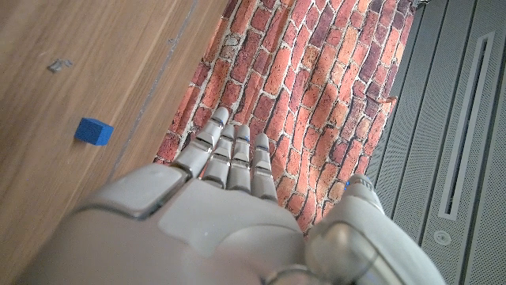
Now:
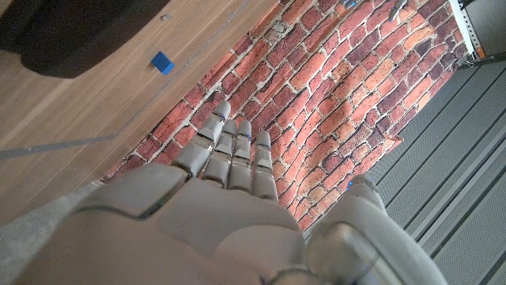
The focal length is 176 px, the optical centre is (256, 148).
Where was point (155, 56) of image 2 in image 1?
[77, 127]
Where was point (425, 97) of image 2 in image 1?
[400, 48]
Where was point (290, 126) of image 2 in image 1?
[282, 134]
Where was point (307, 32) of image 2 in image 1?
[262, 33]
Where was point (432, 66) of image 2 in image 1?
[392, 18]
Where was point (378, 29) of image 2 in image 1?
[328, 4]
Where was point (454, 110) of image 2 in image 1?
[422, 51]
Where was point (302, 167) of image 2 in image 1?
[311, 170]
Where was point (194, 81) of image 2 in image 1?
[161, 132]
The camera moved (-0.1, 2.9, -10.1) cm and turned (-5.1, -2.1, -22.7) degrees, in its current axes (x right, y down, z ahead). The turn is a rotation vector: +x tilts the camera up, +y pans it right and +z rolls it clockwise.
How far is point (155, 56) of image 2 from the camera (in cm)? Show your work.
Match in image 1: (77, 127)
Lens distortion: small, but non-square pixels can throw off triangulation
Depth by eye ≈ 32.3 cm
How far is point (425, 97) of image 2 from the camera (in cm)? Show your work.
Match in image 1: (400, 48)
Lens distortion: small, but non-square pixels can throw off triangulation
Depth by eye ≈ 90.2 cm
